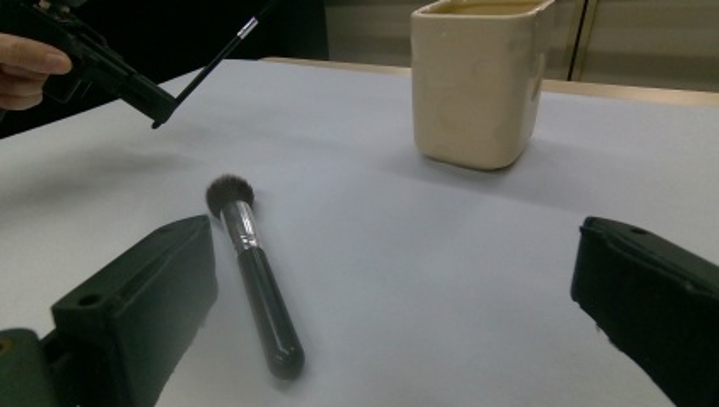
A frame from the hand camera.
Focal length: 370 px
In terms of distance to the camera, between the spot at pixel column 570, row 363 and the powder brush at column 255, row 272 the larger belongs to the powder brush at column 255, row 272.
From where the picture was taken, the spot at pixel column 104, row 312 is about 5.5 cm away.
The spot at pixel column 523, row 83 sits 23.6 cm from the camera.
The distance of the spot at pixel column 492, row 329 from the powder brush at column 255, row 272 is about 12.5 cm.
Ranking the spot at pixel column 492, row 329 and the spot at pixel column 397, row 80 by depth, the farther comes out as the spot at pixel column 397, row 80.
